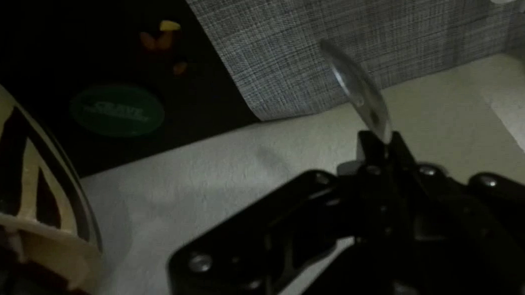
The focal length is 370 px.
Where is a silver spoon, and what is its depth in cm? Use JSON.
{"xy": [359, 91], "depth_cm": 16.4}
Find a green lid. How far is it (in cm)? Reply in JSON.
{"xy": [117, 110], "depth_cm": 39.3}
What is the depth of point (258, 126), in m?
0.472
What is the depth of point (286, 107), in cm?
43.6
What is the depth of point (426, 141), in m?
0.406
